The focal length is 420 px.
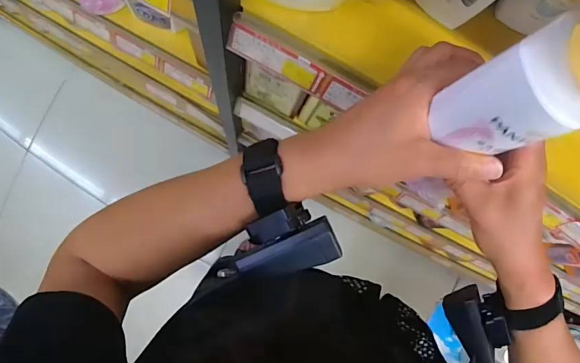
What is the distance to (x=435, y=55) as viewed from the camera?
0.27 meters

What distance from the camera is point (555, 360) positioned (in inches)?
10.66

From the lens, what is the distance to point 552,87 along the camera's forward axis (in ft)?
0.50

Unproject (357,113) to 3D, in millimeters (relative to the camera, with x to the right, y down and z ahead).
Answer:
(44, -44, 268)

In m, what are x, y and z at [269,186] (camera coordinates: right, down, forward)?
(-0.013, 0.003, 0.274)

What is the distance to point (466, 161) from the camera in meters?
0.25

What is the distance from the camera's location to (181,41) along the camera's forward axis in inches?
22.31

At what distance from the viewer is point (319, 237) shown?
0.27 meters

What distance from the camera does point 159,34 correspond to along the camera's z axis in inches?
22.42

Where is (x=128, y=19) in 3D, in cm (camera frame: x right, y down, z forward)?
(-25.1, -23.5, 56.5)

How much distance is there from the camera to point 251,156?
280mm

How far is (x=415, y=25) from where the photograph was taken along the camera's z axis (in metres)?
0.36
